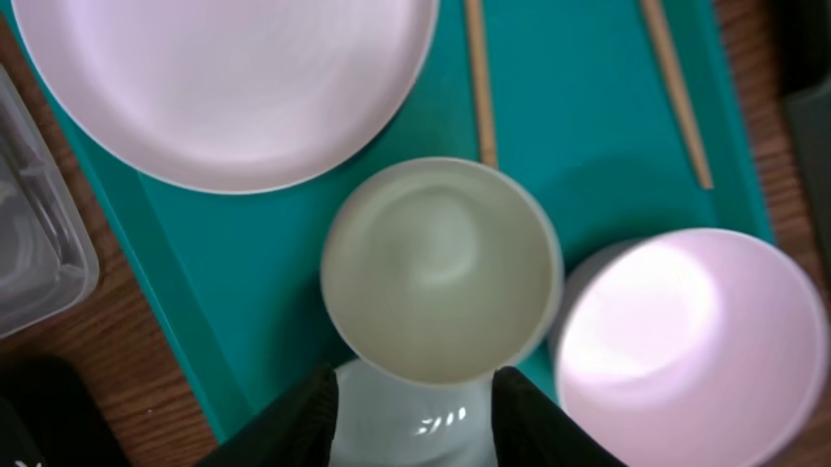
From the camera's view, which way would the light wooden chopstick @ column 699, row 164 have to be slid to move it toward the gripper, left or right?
left
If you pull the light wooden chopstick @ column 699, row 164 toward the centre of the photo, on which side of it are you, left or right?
left
